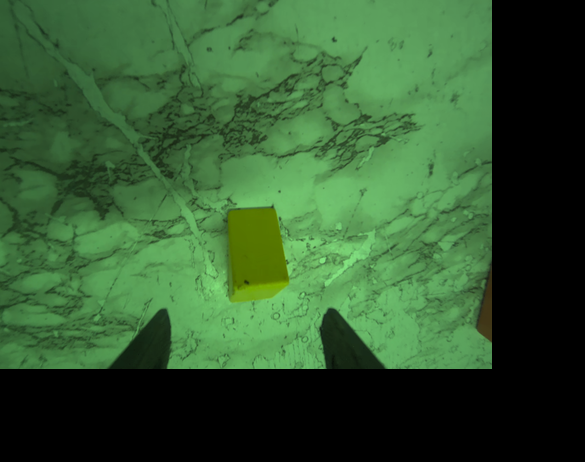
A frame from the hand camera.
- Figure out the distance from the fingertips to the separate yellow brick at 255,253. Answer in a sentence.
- That's about 3.9 centimeters.
